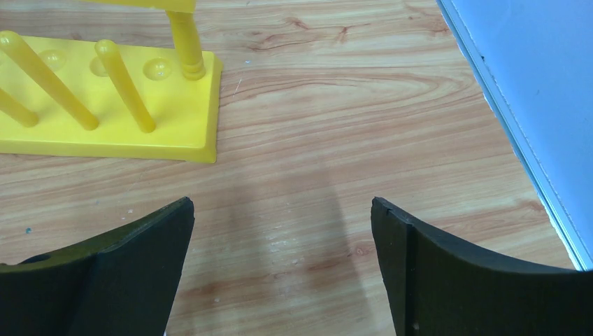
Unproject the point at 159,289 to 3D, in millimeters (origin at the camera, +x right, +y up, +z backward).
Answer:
(-50, -46, -111)

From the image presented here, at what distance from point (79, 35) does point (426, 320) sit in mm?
264

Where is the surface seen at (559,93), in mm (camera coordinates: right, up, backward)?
(234, 64, -262)

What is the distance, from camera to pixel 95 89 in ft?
0.595

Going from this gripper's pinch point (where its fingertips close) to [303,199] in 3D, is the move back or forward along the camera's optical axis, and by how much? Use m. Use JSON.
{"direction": "forward", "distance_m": 0.042}

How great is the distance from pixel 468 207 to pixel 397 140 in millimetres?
67

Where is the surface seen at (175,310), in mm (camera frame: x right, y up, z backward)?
(-63, -77, -159)

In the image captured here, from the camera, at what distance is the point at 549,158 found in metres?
0.280

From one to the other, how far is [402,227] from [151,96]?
16.2 centimetres

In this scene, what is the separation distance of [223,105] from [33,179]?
119 millimetres

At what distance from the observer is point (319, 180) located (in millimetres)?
198

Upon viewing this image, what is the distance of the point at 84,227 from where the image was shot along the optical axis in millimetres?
167

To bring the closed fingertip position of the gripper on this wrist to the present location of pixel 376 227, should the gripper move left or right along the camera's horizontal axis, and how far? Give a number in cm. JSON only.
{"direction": "right", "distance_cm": 4.4}

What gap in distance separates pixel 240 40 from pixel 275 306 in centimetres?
18.8

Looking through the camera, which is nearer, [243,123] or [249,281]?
[249,281]

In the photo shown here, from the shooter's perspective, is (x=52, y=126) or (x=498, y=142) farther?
(x=498, y=142)

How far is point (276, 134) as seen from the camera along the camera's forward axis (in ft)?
0.673

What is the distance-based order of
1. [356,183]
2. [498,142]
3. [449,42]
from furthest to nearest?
[449,42] > [498,142] > [356,183]

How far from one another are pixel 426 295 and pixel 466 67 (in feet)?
0.766

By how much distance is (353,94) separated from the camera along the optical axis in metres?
0.226

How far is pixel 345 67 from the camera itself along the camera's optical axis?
235 mm

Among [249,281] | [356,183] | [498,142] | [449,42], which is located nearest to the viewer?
[249,281]

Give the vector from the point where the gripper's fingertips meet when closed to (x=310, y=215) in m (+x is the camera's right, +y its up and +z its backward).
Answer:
(0.017, -0.011, -0.039)

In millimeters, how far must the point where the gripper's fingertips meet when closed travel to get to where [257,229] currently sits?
40

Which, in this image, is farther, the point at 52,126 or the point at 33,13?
the point at 33,13

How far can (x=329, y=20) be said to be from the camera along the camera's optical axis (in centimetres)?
25.0

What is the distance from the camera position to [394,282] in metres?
0.116
